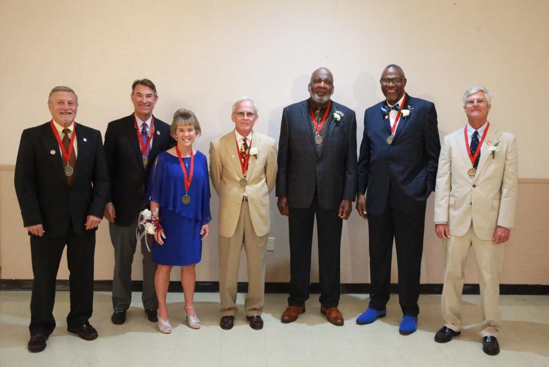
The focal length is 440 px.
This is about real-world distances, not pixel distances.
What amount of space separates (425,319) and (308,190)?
153 centimetres

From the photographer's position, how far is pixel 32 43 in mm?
4113

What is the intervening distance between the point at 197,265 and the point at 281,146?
1.58 m

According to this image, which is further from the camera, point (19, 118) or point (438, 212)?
point (19, 118)

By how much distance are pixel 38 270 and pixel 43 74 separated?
1.96 m

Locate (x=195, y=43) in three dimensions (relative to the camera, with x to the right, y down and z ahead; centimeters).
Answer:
(-74, -131, 417)

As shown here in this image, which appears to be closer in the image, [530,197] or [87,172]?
[87,172]

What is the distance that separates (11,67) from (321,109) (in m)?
2.91

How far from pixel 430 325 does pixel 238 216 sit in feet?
6.03

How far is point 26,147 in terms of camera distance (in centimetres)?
307

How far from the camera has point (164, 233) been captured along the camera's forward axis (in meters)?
3.35

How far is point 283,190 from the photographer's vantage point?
3.62 metres

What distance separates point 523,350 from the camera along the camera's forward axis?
3.31m

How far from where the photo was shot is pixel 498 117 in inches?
172

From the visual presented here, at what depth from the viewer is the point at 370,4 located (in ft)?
13.8

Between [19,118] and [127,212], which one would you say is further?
[19,118]

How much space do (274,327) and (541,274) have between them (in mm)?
2878

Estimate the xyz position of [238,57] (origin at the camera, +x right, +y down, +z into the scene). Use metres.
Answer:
(-0.34, -1.19, 4.20)

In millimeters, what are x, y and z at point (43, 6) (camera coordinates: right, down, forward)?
(-2120, -1629, 4086)

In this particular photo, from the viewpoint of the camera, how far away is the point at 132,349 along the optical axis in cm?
318

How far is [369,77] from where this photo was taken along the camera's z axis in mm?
4262
